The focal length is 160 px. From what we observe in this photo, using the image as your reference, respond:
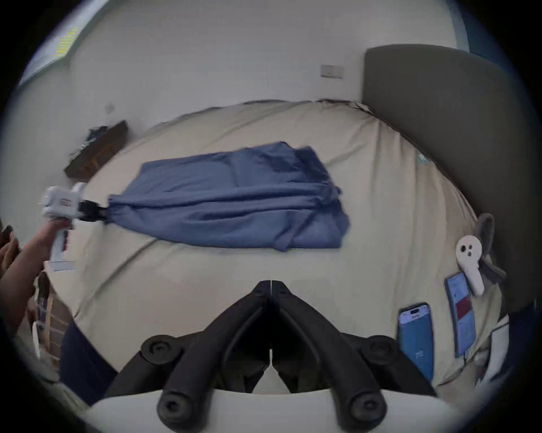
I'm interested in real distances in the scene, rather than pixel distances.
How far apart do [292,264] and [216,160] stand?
1.211 ft

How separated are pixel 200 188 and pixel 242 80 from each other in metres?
1.106

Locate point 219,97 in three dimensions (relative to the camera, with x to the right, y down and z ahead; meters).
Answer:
(-0.410, -0.950, 1.009)

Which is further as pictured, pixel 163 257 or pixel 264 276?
pixel 163 257

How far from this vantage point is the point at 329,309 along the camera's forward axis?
172 mm

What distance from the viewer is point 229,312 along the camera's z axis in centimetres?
7.2

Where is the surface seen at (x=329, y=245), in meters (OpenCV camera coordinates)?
(0.088, 0.043, 0.228)

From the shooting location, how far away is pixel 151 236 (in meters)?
0.268

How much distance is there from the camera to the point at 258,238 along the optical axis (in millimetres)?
245

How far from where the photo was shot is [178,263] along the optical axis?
227mm

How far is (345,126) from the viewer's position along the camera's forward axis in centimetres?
56.5

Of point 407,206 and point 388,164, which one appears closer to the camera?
point 407,206

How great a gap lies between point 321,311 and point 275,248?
110mm

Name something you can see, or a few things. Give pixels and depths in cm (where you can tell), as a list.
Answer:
- bare beige bed sheet [204, 278]: 21.0 cm
- white controller [469, 263]

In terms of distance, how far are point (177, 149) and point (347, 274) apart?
0.705 metres

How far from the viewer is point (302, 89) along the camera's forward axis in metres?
0.937

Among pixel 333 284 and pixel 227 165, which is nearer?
pixel 333 284

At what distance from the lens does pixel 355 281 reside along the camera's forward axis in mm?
190
